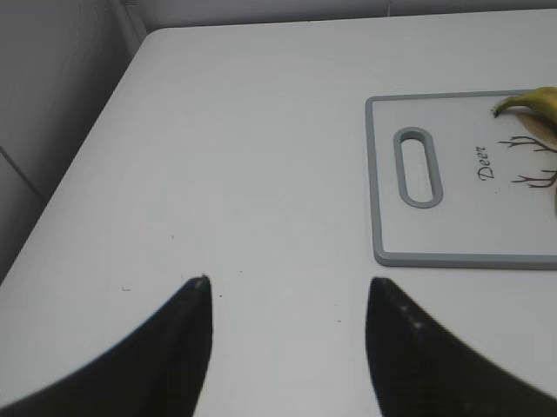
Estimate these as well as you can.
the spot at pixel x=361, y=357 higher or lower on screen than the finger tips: Lower.
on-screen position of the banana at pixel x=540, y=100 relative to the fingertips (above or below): Above.
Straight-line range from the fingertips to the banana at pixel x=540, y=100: 44.4 centimetres.
